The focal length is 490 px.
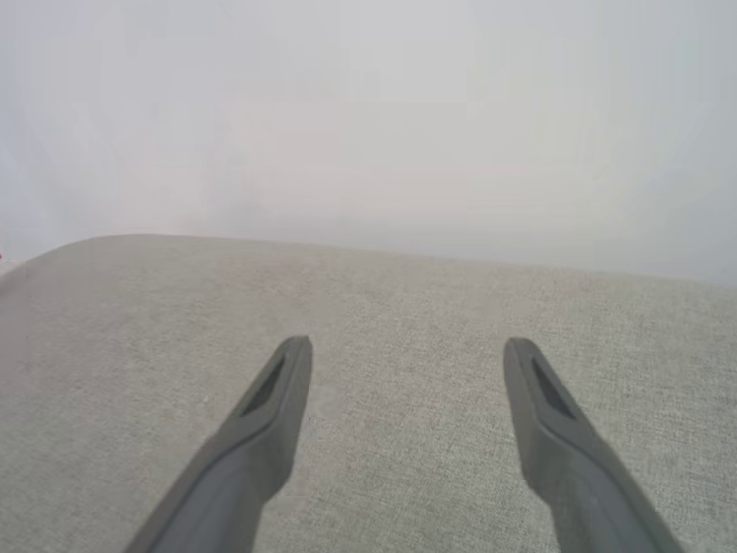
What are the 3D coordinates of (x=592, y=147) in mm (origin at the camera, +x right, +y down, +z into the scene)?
(196, -113, 412)

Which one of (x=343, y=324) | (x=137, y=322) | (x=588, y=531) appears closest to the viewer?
(x=588, y=531)

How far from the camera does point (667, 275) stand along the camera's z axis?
0.443 metres

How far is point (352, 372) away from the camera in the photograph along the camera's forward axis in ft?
0.864

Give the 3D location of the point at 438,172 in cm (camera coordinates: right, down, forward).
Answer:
(7.2, -10.6, 49.5)

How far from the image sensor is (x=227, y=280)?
388 mm

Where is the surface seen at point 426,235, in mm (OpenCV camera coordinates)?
(66, -46, 544)

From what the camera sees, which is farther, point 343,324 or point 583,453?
point 343,324

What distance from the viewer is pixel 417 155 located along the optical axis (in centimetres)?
49.4

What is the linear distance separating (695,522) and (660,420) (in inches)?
1.77

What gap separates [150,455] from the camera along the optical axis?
0.799 ft

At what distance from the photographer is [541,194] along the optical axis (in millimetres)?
457

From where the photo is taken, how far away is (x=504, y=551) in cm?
17.0

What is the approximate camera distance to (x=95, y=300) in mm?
407

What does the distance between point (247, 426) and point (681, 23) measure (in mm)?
412

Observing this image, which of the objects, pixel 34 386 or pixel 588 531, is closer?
pixel 588 531

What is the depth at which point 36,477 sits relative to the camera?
24.9 cm

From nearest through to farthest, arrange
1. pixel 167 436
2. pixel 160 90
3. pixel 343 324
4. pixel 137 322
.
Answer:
1. pixel 167 436
2. pixel 343 324
3. pixel 137 322
4. pixel 160 90

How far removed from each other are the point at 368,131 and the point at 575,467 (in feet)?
1.532

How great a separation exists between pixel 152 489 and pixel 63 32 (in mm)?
630

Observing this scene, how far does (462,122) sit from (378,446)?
0.333 m

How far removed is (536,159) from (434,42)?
5.50 inches

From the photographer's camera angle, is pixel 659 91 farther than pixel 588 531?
Yes
